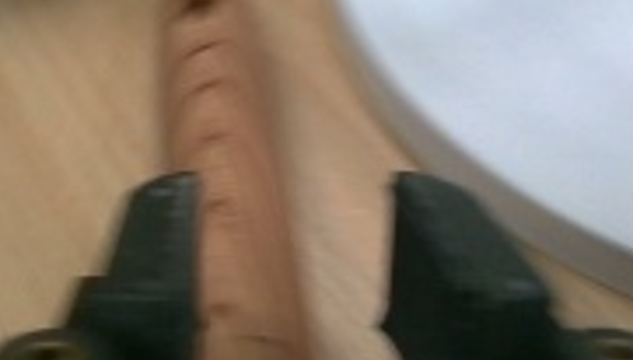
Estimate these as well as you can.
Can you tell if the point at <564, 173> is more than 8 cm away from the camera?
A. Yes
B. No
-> A
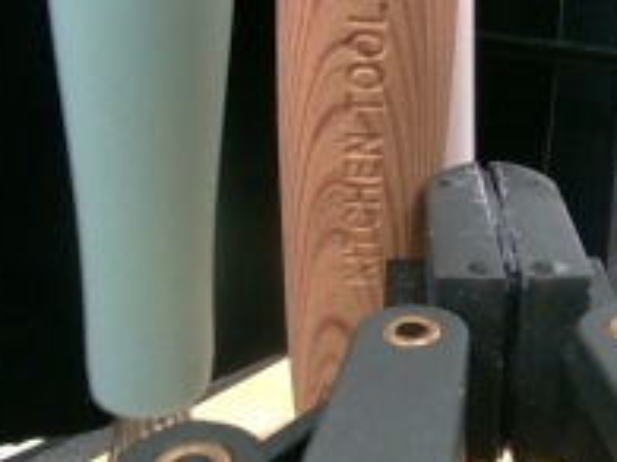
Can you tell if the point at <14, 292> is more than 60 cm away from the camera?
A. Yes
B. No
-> A
